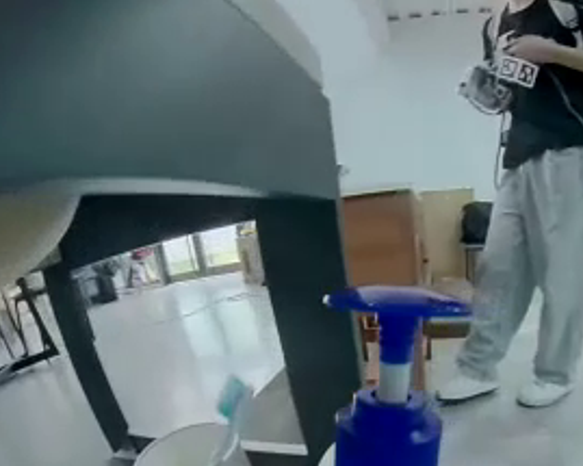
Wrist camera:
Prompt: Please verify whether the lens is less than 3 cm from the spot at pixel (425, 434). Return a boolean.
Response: False

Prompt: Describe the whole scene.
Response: The view is from low down in a bright room with white walls and a pale, glossy floor. Near the camera are a blue pump dispenser and a light cup with a brush in it, next to a large dark frame with legs. On the right, a person in a black top, light grey trousers and white shoes holds a device with black-and-white square markers, and brown furniture stands behind.

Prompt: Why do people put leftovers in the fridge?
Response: The cold slows the growth of germs, so the food stays safe to eat for longer.

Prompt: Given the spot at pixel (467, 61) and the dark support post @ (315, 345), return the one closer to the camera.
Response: Pretty sure it's the dark support post @ (315, 345).

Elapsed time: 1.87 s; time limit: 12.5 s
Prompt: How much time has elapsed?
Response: 1.87 s

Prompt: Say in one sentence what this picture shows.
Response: A blue pump bottle and a cup holding a toothbrush are in the foreground, with a dark piece of furniture behind them and a person standing to the right.

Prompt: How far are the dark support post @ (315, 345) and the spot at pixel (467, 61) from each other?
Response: 398.3 cm

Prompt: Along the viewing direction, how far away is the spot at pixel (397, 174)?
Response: I'd estimate 354.3 cm.

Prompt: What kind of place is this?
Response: An indoor room with a pale, shiny floor

